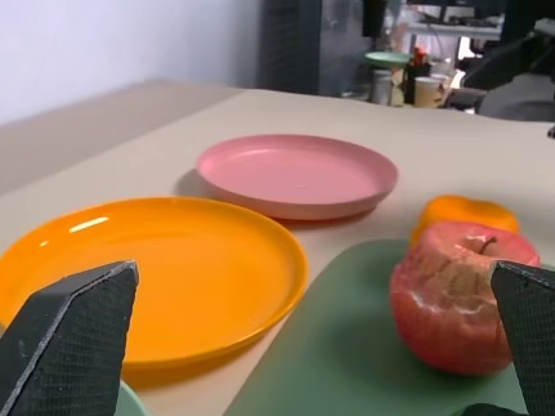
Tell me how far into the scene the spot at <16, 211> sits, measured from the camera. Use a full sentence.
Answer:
The spot at <16, 211> lies at roughly 0.429 m from the camera.
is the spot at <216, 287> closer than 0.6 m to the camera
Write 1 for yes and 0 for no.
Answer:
1
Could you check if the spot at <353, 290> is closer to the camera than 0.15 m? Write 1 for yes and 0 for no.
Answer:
0
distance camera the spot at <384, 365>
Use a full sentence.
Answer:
The range from the camera to the spot at <384, 365> is 0.268 m.
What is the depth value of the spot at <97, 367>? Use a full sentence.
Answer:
Looking through the camera, the spot at <97, 367> is about 0.079 m away.
